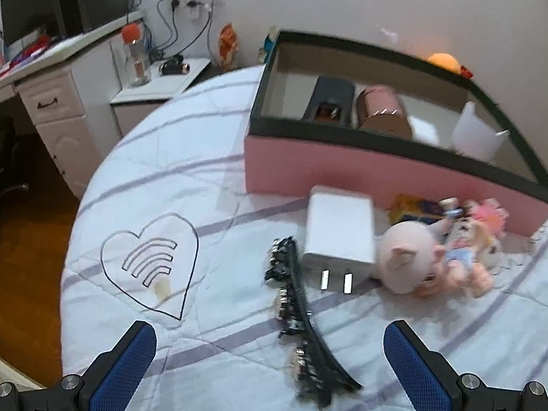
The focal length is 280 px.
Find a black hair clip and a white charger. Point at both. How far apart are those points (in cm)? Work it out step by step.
Black hair clip: pixel (300, 320), depth ~ 13.0 cm
White charger: pixel (339, 228), depth ~ 14.7 cm
Offset in the image plane ~ 5.2 cm
Depth offset = 14.7 - 13.0 = 1.7 cm
Distance = sqrt(offset in the image plane**2 + depth offset**2) = sqrt(5.2**2 + 1.7**2) = 5.5 cm
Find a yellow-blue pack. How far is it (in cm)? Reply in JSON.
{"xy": [412, 213], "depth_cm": 16.4}
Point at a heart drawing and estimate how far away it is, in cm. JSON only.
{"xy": [148, 263], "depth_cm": 14.9}
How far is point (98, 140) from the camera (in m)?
0.821
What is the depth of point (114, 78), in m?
0.795
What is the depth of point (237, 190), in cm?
18.5
